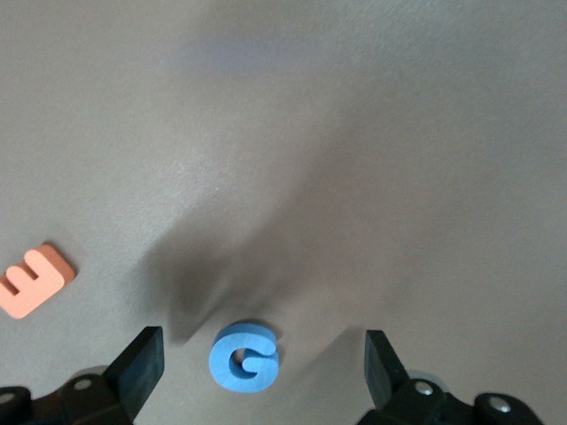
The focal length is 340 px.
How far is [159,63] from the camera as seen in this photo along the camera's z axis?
130mm

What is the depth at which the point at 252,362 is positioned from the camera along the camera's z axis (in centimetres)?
15.4

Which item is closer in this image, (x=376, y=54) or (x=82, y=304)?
(x=376, y=54)

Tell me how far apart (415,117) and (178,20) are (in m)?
0.098

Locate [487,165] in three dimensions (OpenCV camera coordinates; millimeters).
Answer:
(83, -21, 140)

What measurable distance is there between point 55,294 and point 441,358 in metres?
0.180

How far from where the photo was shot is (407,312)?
156 millimetres

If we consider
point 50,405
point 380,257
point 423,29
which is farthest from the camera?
point 380,257

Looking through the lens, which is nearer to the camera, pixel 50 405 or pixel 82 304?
pixel 50 405

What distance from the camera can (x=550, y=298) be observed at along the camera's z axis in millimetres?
155

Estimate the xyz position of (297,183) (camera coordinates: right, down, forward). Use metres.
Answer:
(0.004, -0.013, 0.142)

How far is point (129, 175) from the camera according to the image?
140 mm

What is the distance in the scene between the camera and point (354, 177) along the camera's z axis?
5.56 inches

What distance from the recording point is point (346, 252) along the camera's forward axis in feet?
0.488

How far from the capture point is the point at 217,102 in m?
0.134

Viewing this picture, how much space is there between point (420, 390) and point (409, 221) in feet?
0.221

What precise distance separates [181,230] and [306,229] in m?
0.053

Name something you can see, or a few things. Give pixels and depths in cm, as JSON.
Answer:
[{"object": "orange letter", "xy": [33, 280], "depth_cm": 14.4}]
